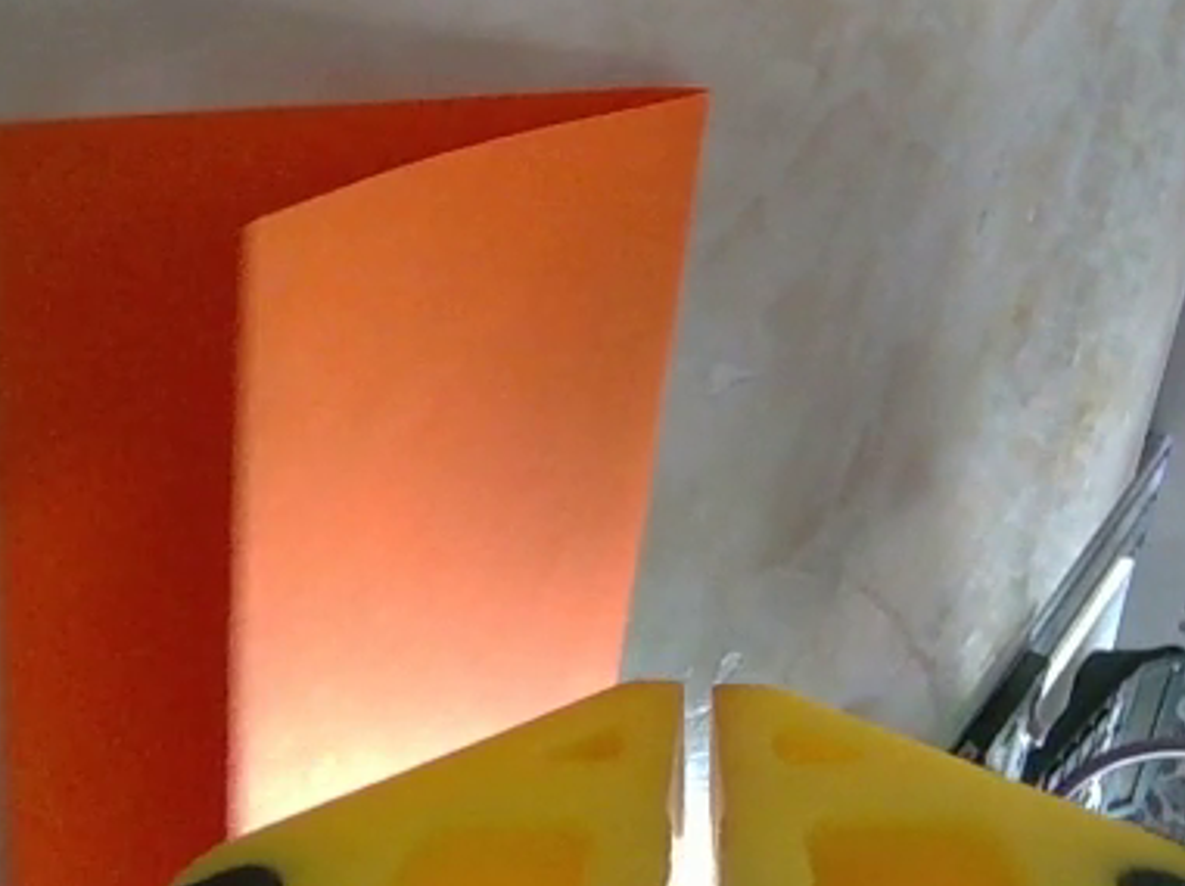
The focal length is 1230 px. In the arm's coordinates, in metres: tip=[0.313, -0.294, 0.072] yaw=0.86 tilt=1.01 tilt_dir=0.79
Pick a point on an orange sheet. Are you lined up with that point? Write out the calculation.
Orange sheet: at (381, 318)
Where the gripper would land if it went straight down: (269, 521)
Offset right in the image: about 0.017 m
Offset up in the image: about 0.014 m
Image right, in the arm's axes = (cos(yaw), sin(yaw)) = (cos(0.86), sin(0.86)) = (0.652, 0.758)
Image up, in the arm's axes = (-sin(yaw), cos(yaw)) = (-0.758, 0.652)
Move = offset right * image right + offset up * image up = 0.017 * (0.652, 0.758) + 0.014 * (-0.758, 0.652) = (0.000, 0.022) m
Goal = tip + move = (0.313, -0.294) + (0.000, 0.022) = (0.313, -0.272) m
Length of the move = sqrt(0.000^2 + 0.022^2) = 0.022 m
Lined up (within 0.02 m)? 0.022 >= 0.02, so no
